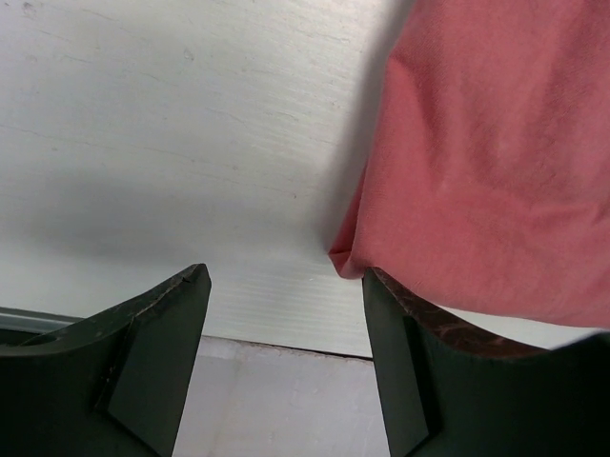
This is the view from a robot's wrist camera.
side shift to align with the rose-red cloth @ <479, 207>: Right 9.0 cm
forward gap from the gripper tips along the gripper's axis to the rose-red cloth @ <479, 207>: 3.8 cm
